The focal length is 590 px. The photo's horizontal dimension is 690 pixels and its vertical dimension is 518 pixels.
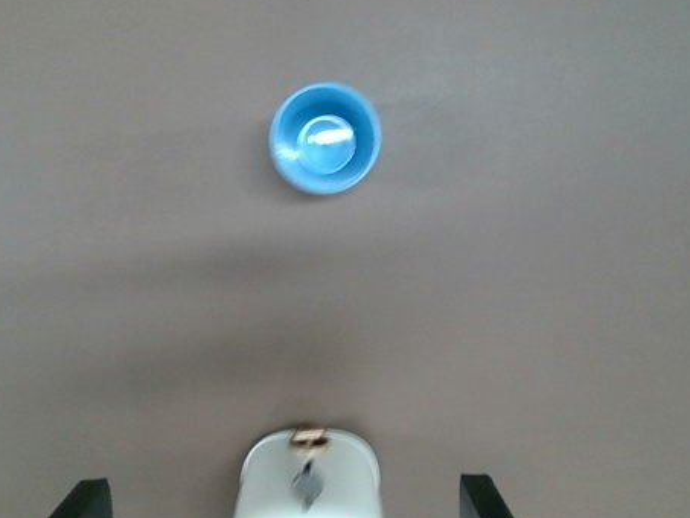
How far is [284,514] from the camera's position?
0.449m

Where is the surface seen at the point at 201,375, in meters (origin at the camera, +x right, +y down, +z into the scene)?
(-0.146, 0.118, 0.591)

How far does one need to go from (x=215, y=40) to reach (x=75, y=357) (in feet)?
1.121

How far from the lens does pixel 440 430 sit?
60.5 cm

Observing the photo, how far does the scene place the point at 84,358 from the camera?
587 millimetres

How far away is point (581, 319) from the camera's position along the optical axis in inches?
23.21

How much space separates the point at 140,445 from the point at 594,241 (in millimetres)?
502

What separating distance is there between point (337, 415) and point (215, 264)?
0.645ft

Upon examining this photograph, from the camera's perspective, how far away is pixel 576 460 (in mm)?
613

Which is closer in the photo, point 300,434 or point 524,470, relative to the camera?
point 300,434

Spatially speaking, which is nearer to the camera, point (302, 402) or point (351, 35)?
point (351, 35)

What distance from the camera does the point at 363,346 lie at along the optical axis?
590 millimetres

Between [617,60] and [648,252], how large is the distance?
0.184 meters

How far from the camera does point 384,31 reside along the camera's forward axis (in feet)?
1.789

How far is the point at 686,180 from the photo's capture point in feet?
1.870

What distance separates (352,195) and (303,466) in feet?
0.827

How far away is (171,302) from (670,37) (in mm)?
532

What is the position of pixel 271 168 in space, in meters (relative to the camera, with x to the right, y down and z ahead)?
(-0.070, -0.086, 0.562)

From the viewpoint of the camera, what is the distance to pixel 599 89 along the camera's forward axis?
1.824ft

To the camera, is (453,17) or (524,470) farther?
(524,470)

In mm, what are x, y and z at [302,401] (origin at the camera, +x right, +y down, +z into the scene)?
(-44, 145, 597)
